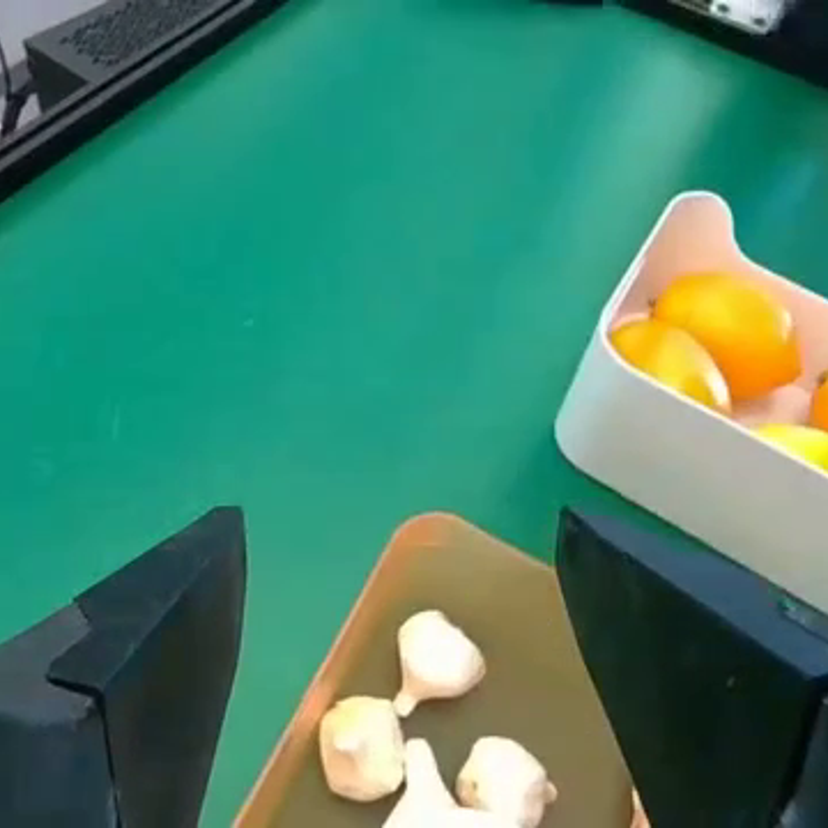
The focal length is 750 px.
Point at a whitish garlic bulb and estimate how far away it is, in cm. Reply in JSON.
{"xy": [359, 734], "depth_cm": 26.3}
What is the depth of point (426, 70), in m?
0.544
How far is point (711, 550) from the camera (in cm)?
34.7
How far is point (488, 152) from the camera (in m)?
0.498
